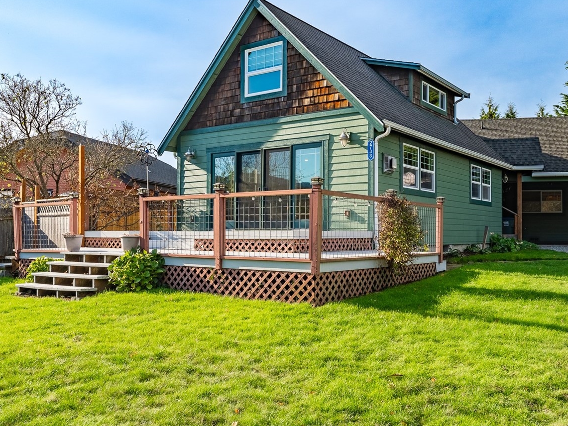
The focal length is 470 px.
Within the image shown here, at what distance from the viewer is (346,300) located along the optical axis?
22.8 feet

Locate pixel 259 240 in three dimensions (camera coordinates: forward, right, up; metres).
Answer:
(8.40, -0.43, -0.49)

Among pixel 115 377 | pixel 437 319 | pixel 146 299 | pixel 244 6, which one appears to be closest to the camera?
pixel 115 377

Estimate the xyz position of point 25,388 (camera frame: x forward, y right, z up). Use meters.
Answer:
(4.12, -2.16, -1.48)

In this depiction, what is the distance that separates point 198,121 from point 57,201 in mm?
3935

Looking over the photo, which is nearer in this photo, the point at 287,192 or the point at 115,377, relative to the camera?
the point at 115,377

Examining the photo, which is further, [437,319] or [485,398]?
[437,319]

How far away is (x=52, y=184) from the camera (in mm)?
24211

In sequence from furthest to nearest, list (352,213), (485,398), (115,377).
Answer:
(352,213) > (115,377) > (485,398)

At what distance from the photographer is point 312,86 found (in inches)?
420

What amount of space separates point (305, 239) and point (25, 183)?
33.2ft

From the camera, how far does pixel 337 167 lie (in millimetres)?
10299

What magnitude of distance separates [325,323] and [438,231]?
474 centimetres

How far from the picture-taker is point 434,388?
384cm

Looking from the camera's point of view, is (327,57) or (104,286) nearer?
(104,286)

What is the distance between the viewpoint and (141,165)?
27005 millimetres

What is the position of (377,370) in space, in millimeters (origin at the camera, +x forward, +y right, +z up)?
(4283, 859, -1447)

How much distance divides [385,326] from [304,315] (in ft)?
3.52

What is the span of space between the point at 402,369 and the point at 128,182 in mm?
21575

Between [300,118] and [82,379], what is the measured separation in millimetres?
7832

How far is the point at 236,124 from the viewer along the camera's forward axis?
11970mm

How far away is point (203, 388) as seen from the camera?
399 cm

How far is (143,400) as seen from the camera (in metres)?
3.82
